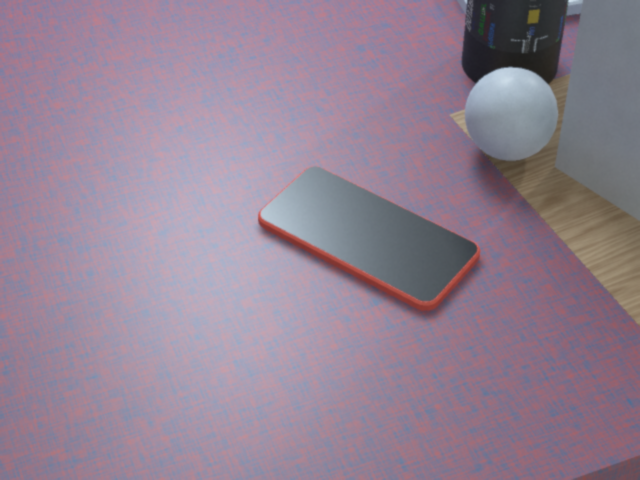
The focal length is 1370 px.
Prompt: Along the viewing direction, how far away is the ball near (511, 114)? Don't use digits.
Response: ninety-six centimetres

Prompt: what depth is point (588, 74) at
Don't use digits.
Response: ninety-three centimetres

Prompt: How far away from the viewer does the phone near (370, 237) sit? Don't use digits.
Response: ninety-four centimetres

Prompt: Could you tell me how far apart the phone near (370, 237) and the ball near (511, 114) really are? Don't use digits.
Response: thirteen centimetres

Prompt: How far is point (33, 63) away from point (573, 134)? Don't use digits.
Response: forty-three centimetres

Prompt: Looking at this photo, what's the depth of point (33, 63)? Don't use digits.
Response: one hundred eight centimetres

Prompt: Camera-to-point (383, 230) range? Don't use digits.
Response: ninety-four centimetres

